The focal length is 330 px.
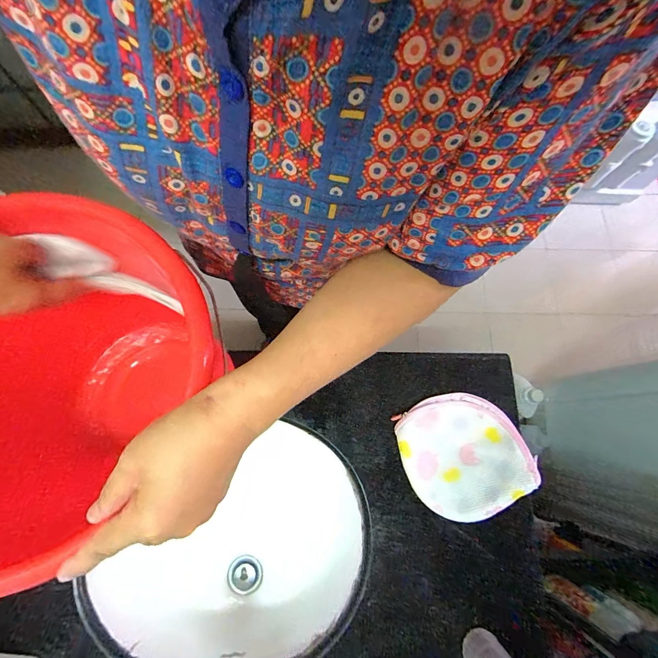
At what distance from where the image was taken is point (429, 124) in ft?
0.565

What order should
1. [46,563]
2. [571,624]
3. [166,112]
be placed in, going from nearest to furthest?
[166,112] < [46,563] < [571,624]

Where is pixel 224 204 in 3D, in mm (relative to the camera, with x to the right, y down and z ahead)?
(-76, -90, 242)

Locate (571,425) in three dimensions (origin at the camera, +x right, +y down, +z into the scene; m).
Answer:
(0.739, 0.293, 1.016)

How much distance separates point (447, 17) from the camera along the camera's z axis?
13.8cm

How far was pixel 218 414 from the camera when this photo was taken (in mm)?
226

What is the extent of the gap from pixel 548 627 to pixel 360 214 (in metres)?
0.732

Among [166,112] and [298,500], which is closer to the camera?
[166,112]

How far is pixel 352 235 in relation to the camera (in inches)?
9.46

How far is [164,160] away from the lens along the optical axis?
0.699 ft

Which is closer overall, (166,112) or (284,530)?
(166,112)

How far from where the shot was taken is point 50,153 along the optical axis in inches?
24.29

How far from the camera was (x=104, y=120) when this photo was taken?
0.187 m

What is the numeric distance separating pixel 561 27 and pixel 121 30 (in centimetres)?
19.6

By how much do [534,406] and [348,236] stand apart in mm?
1062

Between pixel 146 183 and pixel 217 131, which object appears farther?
pixel 146 183

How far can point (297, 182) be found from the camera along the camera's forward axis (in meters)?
0.214

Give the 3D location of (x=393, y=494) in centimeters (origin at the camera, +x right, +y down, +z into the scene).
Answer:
(9.9, 25.4, 51.1)

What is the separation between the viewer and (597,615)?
1.804 ft

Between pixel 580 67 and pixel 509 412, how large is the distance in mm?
483

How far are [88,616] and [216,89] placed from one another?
680 mm

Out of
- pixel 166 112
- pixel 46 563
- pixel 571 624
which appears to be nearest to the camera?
pixel 166 112

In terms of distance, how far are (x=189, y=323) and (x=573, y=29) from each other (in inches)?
11.28
